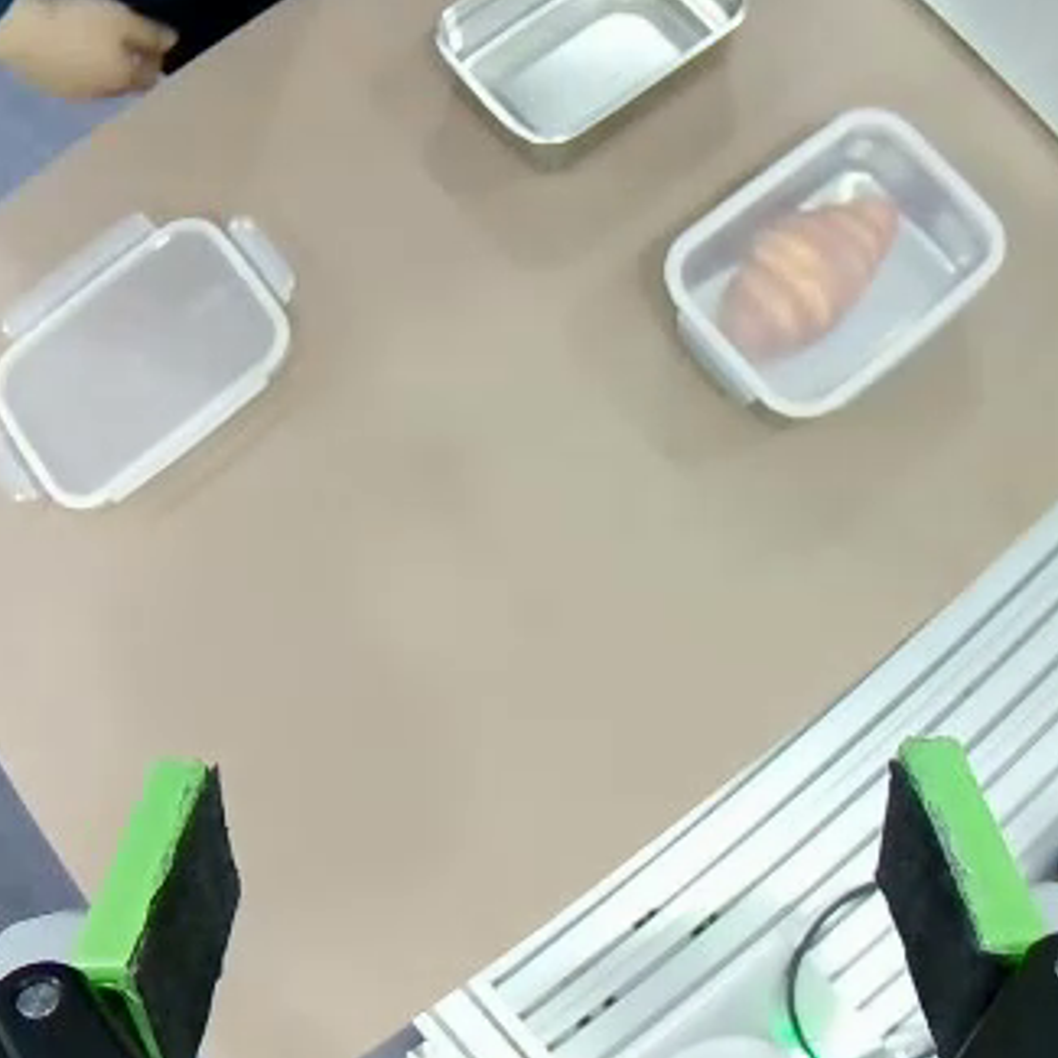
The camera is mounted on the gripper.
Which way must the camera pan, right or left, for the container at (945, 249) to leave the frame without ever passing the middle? left
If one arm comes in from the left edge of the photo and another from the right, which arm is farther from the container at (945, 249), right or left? left
